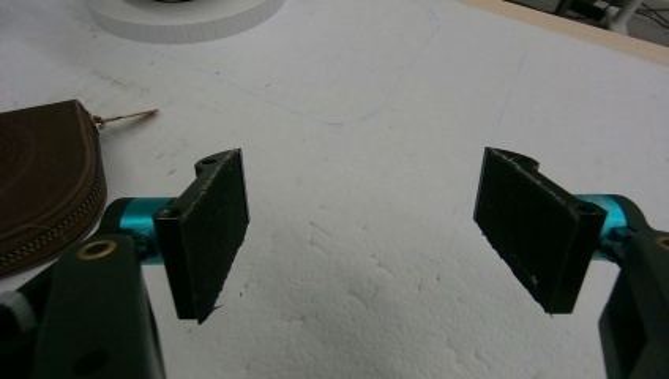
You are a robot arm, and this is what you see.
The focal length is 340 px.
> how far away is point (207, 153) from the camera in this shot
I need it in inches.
7.6
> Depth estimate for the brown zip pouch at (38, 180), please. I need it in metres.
0.149
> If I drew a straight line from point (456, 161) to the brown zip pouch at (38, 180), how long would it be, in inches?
8.1
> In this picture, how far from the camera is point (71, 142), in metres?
0.163
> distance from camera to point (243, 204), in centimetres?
11.0
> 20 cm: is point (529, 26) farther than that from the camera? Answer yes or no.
yes
